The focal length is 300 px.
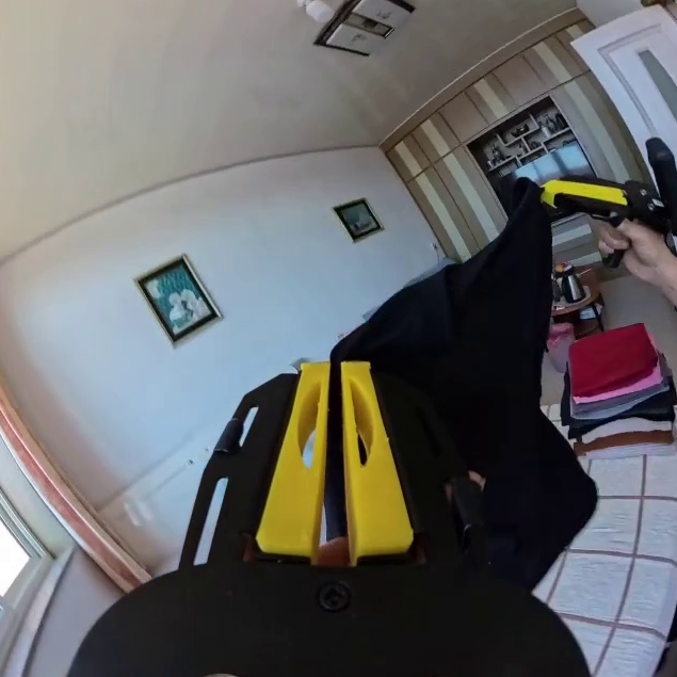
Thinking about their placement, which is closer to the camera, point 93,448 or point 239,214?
point 93,448

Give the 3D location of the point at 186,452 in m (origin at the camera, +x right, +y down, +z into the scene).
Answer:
(-1.112, 0.817, 1.904)

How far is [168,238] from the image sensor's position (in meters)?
2.21

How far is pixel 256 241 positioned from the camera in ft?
8.60

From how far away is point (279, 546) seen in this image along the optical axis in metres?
0.06

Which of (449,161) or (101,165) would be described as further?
(449,161)

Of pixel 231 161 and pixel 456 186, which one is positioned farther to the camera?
pixel 456 186

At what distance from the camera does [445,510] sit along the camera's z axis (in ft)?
0.21

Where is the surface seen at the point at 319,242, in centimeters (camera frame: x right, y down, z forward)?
(-18.8, -97.8, 297.7)

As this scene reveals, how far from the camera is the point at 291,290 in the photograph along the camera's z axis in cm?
268.7

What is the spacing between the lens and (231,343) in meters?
2.29

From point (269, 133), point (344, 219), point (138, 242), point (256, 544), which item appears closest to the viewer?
point (256, 544)

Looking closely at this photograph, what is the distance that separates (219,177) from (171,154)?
1.955 ft

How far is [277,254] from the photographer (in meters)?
2.70

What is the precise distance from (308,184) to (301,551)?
11.545 feet

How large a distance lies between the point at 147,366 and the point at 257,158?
7.756ft

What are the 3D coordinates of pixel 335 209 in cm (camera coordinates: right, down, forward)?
(-2.4, -143.7, 319.2)

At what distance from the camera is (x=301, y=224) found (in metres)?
2.92

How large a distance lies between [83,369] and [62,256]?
0.95 m

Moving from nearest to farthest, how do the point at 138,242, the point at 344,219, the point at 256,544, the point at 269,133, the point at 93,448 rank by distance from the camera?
the point at 256,544 → the point at 93,448 → the point at 138,242 → the point at 269,133 → the point at 344,219

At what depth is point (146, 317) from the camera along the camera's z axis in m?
1.99

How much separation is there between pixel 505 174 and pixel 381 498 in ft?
14.97

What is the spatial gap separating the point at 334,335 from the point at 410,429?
105.58 inches
